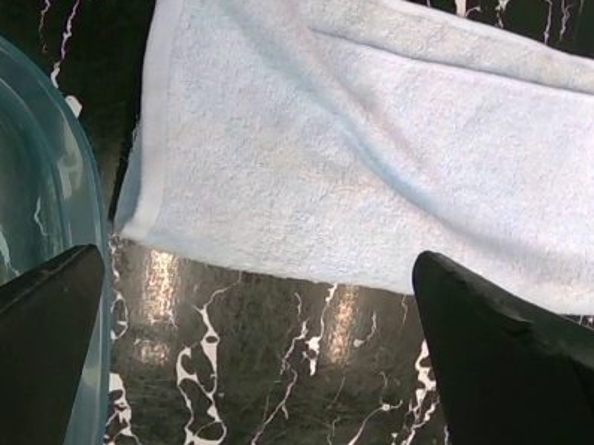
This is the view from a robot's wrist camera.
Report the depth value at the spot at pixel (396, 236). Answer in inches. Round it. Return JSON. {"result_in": 14}
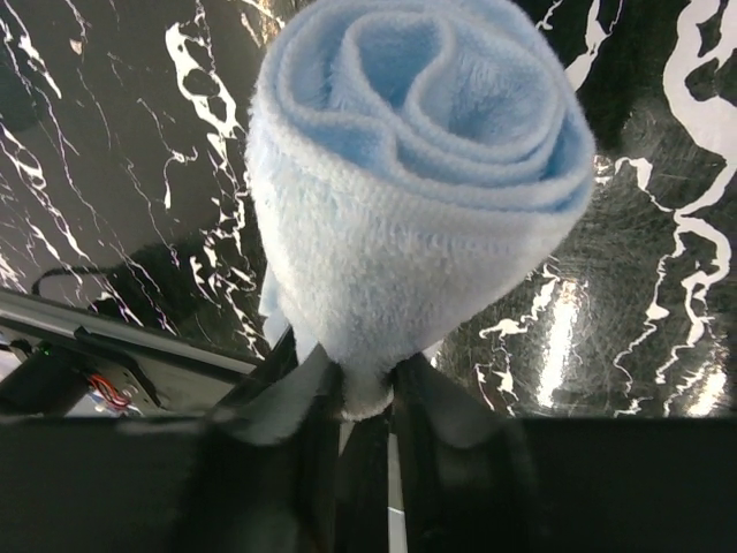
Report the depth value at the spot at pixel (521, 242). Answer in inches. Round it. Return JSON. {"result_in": 3}
